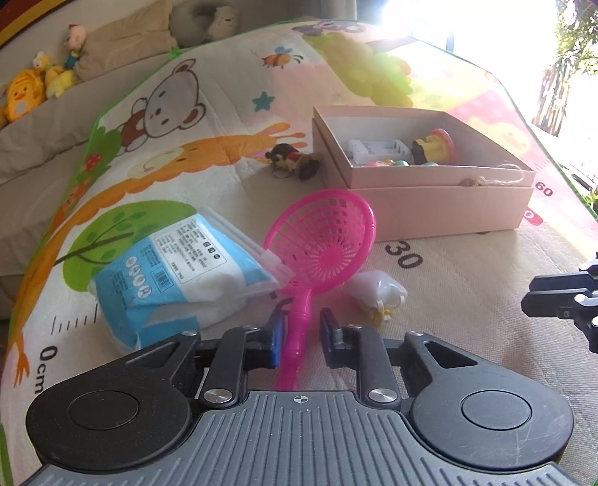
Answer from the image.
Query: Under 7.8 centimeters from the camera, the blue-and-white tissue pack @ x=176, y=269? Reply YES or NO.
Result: NO
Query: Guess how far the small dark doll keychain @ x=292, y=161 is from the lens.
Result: Approx. 30.9 centimeters
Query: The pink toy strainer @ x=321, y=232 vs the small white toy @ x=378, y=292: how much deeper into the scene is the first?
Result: Approx. 2.3 centimeters
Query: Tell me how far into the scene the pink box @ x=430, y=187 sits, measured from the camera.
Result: Approx. 19.5 centimeters
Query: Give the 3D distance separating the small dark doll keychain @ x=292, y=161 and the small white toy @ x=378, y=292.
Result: Approx. 21.1 centimeters
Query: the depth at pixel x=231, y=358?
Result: Approx. 7.6 centimeters
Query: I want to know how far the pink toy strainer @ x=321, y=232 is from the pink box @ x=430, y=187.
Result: Approx. 9.8 centimeters
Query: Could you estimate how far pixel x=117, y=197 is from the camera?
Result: Approx. 31.0 centimeters
